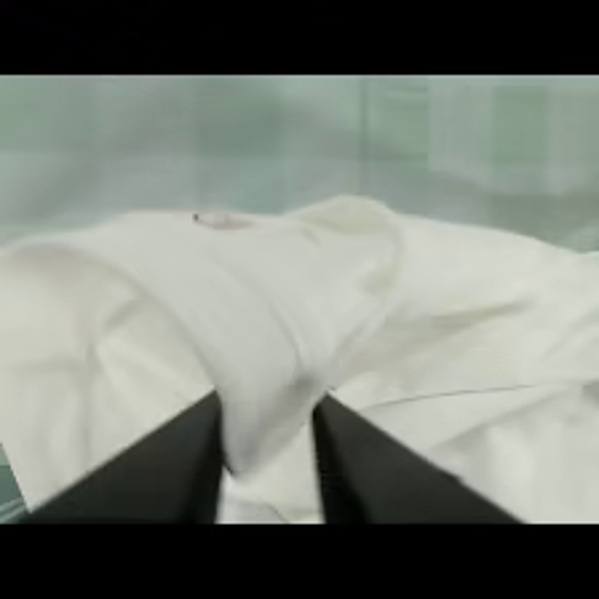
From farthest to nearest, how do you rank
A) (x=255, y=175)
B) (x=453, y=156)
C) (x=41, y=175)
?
1. (x=453, y=156)
2. (x=255, y=175)
3. (x=41, y=175)

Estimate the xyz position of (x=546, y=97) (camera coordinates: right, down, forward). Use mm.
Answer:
(141, -112, 338)

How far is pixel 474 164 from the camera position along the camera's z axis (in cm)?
32.2

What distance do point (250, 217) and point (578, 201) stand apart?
0.20m

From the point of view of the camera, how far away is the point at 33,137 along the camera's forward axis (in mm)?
234

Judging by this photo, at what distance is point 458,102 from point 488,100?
19 millimetres

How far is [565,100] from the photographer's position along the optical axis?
34.3cm

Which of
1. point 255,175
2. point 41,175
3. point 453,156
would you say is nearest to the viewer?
point 41,175

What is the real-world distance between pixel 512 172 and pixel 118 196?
0.20 meters

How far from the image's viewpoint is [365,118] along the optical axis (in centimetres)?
29.3

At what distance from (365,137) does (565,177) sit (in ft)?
0.42

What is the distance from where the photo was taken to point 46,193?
9.36 inches

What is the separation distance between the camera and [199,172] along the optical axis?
0.26m

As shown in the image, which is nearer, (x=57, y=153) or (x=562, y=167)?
(x=57, y=153)

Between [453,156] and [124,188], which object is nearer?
[124,188]

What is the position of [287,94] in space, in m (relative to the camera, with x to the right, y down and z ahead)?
(0.004, -0.092, 0.276)

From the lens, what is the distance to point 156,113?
0.25 m

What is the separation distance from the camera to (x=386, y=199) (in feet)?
0.99

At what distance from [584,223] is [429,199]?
0.356ft

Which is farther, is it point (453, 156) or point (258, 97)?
point (453, 156)

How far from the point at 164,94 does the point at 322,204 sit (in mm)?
82

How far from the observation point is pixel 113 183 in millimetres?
248

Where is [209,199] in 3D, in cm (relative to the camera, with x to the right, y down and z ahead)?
(-2.9, -4.6, 26.5)
